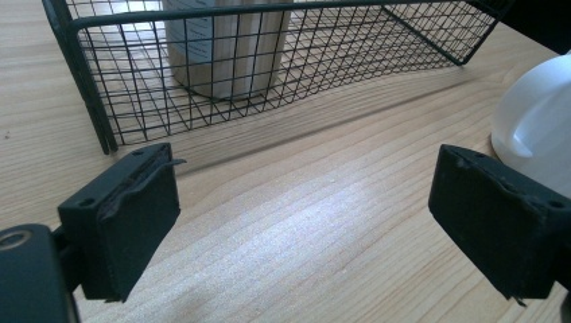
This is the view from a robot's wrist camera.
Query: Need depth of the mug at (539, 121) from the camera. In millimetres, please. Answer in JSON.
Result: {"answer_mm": 185}
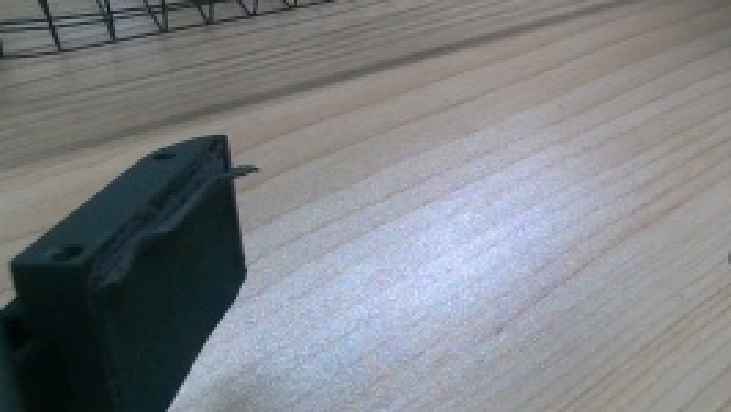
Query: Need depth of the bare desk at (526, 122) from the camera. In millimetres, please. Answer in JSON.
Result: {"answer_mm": 185}
